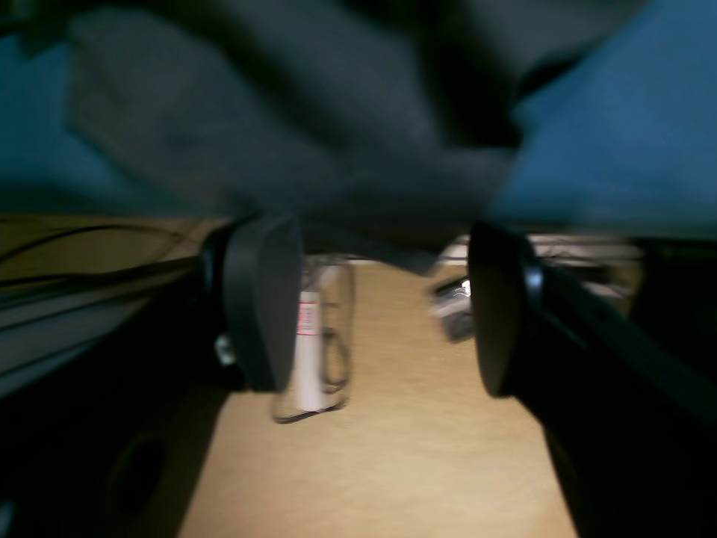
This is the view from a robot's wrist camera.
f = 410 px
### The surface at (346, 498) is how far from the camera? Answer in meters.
1.007 m, roughly.

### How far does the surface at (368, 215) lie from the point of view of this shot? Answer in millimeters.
It's about 162 mm away.

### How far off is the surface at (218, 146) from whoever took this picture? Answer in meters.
0.159 m, roughly.

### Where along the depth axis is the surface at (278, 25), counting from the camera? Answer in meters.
Estimated at 0.142 m.

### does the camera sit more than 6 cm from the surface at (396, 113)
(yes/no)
yes

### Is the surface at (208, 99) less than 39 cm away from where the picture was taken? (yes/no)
yes

